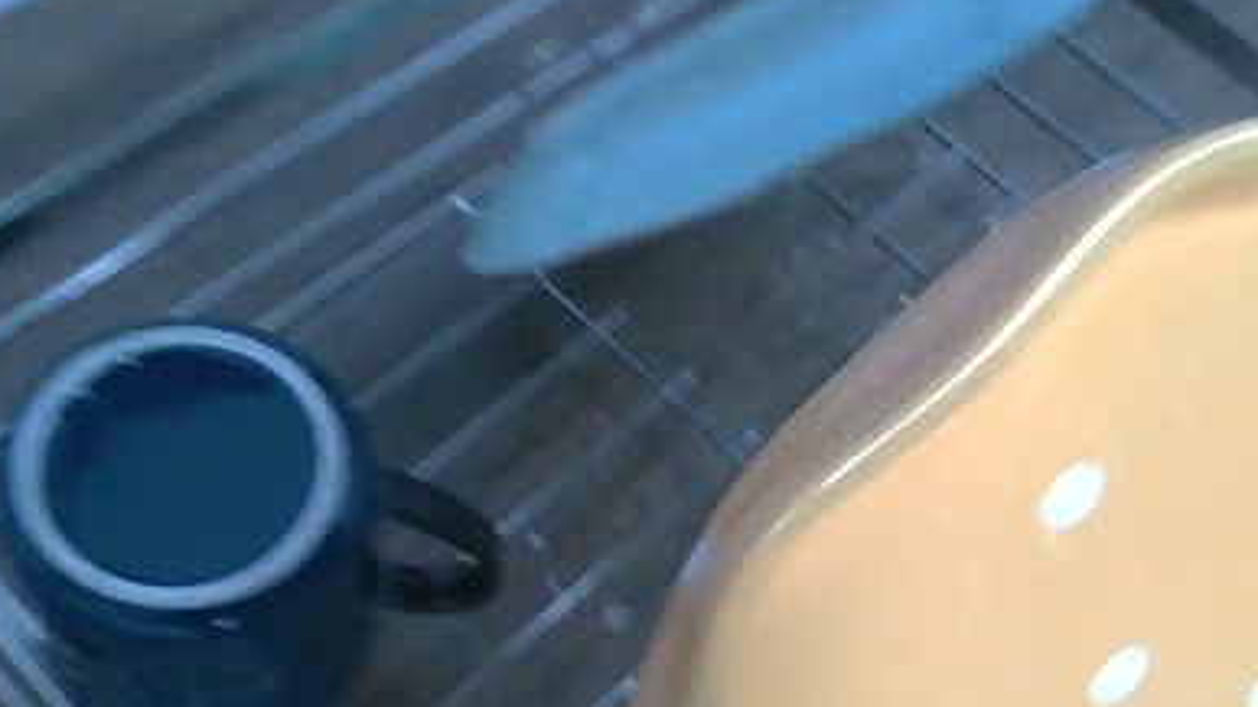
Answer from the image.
how wide would u say the mug seen at 200,500 is
Tell me briefly. Edge to edge, the mug seen at 200,500 spans 0.083 m.
Need the farther of the orange white-dotted plate seen at 1047,672 and the mug seen at 200,500 from the camera. Use a full sentence. Between the orange white-dotted plate seen at 1047,672 and the mug seen at 200,500, the greater distance from the camera belongs to the mug.
